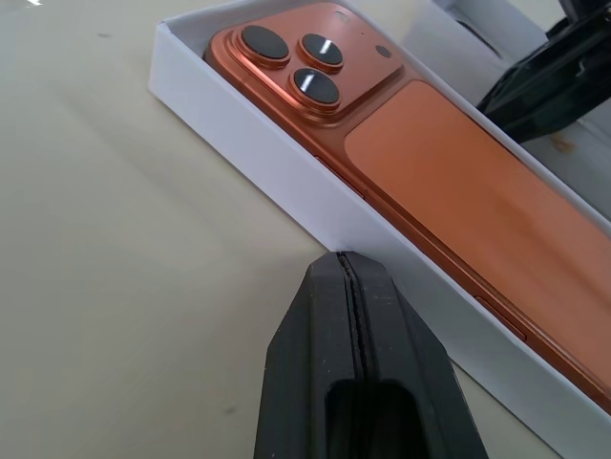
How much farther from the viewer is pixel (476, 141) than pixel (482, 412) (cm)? Approx. 3.6cm
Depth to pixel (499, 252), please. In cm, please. Approx. 10.1cm
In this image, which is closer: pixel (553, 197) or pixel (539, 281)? Pixel (539, 281)
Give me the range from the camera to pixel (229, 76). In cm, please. Approx. 9.6cm
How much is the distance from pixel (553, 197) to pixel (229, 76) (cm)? Approx. 11.7cm
